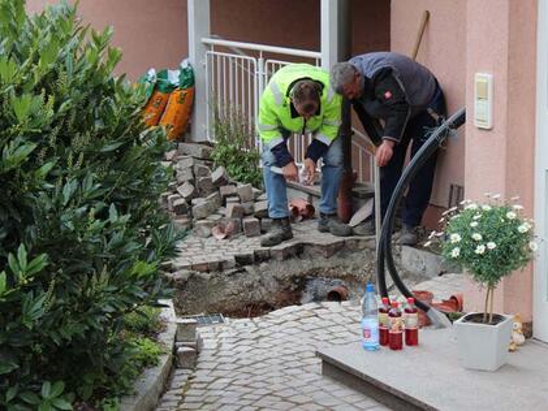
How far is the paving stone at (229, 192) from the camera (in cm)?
1148.4
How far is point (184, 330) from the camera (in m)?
7.52
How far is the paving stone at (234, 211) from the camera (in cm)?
1106.2
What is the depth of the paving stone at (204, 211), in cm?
1134.4
